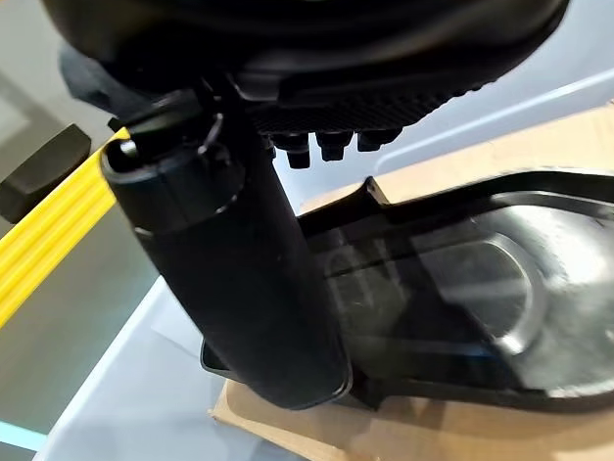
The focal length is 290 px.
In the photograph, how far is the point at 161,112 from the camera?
54 mm

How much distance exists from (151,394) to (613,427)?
313 mm

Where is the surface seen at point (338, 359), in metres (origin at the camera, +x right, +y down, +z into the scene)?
(0.010, 0.042, 0.095)

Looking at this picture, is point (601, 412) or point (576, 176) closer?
point (601, 412)

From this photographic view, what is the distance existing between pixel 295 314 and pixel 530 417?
0.125 meters

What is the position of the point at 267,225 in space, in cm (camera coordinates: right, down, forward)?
(-0.9, -0.1, 6.5)

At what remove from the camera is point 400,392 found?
0.502 ft

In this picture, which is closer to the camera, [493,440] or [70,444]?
[493,440]

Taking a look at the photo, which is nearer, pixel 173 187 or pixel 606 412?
pixel 173 187

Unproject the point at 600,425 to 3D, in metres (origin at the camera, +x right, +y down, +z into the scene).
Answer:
(0.113, 0.075, 0.108)

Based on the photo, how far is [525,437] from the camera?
0.123 metres

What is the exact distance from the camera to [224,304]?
0.068 meters

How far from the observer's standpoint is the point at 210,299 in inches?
2.63

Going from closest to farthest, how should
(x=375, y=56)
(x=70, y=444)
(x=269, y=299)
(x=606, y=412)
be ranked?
(x=375, y=56), (x=269, y=299), (x=606, y=412), (x=70, y=444)

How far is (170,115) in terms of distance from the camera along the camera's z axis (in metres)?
0.054

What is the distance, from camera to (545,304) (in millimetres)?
145

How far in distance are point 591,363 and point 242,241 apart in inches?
6.07

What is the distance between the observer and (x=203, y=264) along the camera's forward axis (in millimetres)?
62

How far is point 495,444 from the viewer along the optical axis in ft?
0.421

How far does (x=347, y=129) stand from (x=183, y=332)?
29.4cm

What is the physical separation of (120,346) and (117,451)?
3.24 inches

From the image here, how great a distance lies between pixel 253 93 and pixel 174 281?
4.3 cm

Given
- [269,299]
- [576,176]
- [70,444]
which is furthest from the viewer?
[70,444]
